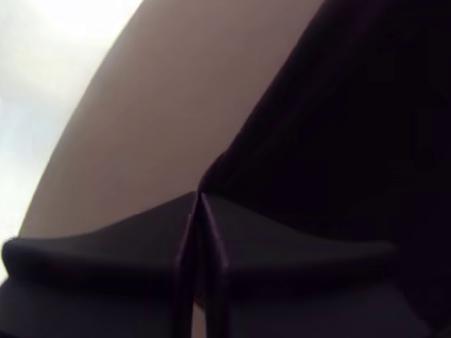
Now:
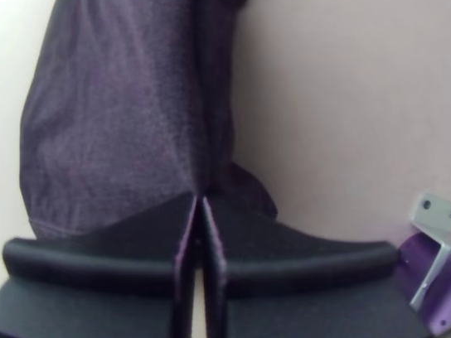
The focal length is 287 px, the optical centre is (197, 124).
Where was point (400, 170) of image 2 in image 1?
out of view
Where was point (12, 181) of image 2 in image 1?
hidden
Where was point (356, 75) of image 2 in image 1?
out of view
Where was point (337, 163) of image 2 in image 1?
out of view
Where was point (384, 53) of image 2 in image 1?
out of view
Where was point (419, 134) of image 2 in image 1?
out of view
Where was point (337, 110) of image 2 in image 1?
out of view
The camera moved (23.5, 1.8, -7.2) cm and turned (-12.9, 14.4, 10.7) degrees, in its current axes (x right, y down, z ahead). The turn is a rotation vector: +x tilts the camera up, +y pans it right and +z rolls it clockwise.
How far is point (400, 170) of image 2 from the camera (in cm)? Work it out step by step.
Match in image 1: out of view, so can't triangulate
Depth by eye ≈ 18.3 cm
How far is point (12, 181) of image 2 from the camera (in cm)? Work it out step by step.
Match in image 1: hidden, so can't triangulate
Depth by eye ≈ 26.6 cm
